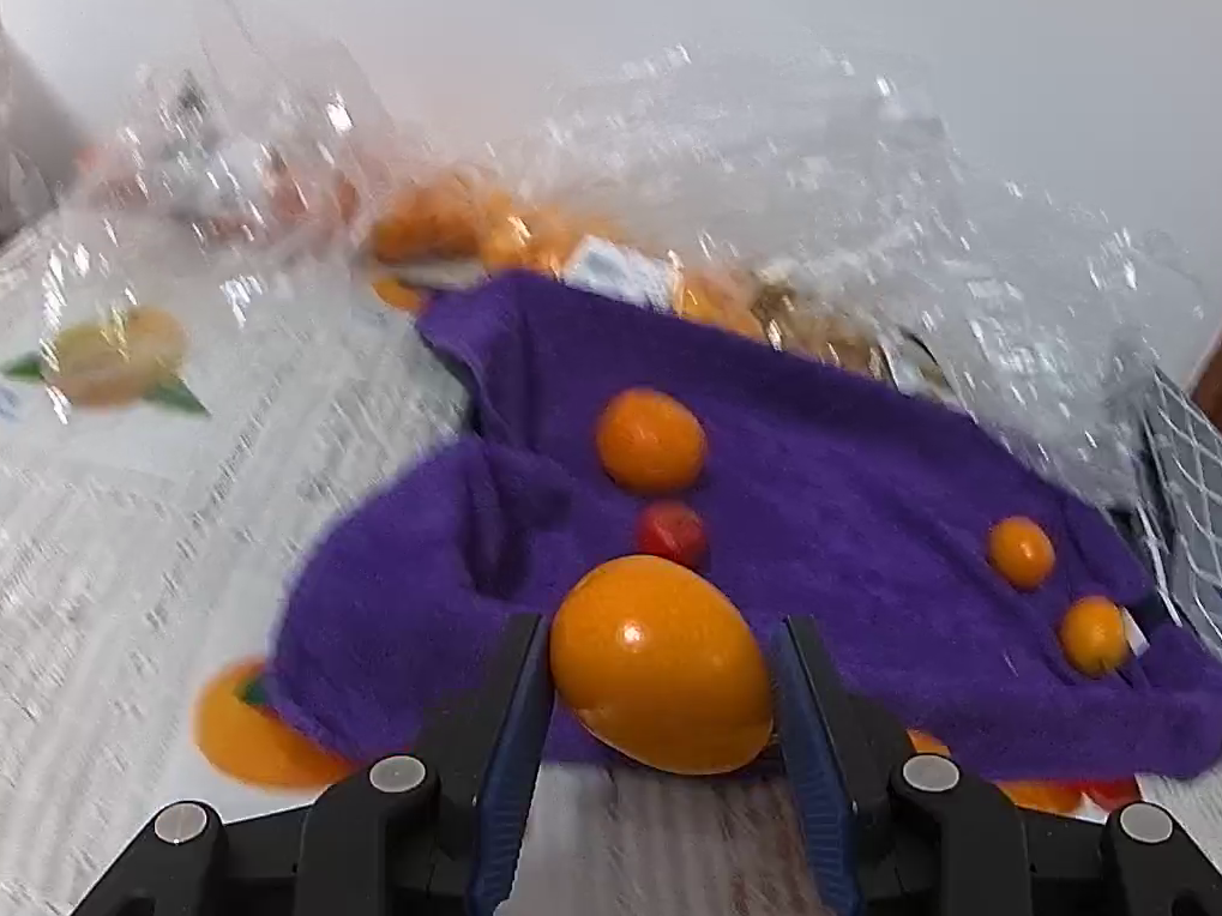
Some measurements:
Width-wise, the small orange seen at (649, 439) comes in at 4.1 cm.
